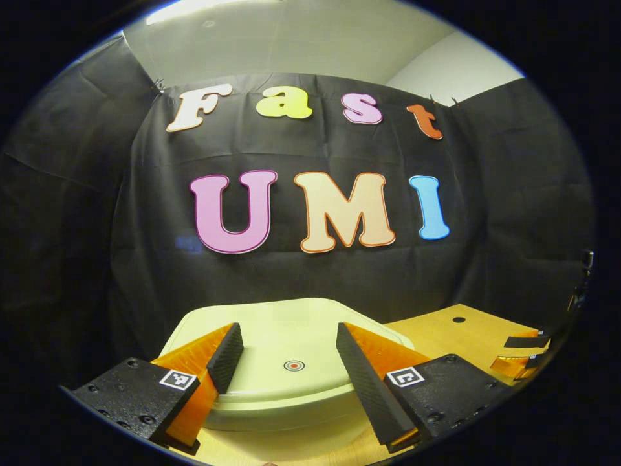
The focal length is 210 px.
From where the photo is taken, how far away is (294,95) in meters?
0.676

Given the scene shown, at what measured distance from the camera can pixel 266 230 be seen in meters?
0.621

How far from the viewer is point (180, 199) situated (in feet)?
1.917

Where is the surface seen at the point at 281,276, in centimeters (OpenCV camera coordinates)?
(-8.9, 15.6, 63.4)

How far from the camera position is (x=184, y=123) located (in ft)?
1.926

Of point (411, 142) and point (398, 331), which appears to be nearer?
point (398, 331)

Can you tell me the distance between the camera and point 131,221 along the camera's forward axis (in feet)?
1.798

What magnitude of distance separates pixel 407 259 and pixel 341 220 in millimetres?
307

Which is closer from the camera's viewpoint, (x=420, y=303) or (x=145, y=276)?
(x=145, y=276)

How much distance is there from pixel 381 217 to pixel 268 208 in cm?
38.5

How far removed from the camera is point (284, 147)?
0.650 meters

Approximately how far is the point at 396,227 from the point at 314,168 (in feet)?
1.229

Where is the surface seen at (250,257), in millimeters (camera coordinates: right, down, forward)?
(-187, 88, 620)

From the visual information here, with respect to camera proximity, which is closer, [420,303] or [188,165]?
[188,165]

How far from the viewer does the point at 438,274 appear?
73.5 centimetres

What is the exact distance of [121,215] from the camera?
53.9 centimetres

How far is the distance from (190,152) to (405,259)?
0.891m

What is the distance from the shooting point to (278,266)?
63.3cm

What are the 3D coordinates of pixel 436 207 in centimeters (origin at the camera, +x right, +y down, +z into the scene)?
(52.8, -12.2, 74.6)

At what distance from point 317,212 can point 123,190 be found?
75.4 centimetres

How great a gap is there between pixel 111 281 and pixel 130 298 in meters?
0.130
